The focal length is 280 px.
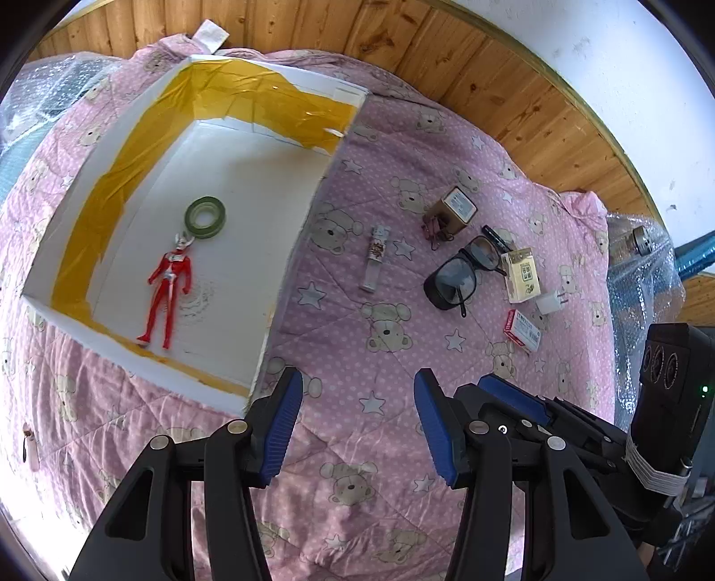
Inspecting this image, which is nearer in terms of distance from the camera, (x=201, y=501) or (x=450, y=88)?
(x=201, y=501)

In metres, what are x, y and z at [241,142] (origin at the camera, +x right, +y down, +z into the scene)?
(-0.151, -0.208, 0.288)

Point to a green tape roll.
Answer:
(206, 218)

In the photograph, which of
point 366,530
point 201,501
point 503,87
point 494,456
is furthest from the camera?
point 503,87

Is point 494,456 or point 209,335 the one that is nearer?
point 494,456

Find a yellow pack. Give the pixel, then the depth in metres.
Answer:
(523, 275), 0.345 metres

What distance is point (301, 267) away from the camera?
0.282 meters

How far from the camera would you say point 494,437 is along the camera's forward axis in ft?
0.227

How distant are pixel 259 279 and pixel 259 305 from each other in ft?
0.086

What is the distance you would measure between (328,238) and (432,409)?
242 millimetres

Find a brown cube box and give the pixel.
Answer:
[454,211]

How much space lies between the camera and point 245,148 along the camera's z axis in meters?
0.288

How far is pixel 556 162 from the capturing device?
0.391 meters

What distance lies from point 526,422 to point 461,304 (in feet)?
0.687

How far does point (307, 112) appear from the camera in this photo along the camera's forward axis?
0.257 m

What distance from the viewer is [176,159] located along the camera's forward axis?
0.254 metres

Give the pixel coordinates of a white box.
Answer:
(134,134)

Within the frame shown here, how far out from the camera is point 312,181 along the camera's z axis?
306 mm

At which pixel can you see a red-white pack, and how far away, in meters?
[523, 331], 0.338 meters

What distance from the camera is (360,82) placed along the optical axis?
0.330 meters

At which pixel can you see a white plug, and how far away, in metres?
[552, 303], 0.356 metres

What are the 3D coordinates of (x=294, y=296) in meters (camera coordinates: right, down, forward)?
(-0.064, -0.007, 0.272)

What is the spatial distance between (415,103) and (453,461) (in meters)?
0.475
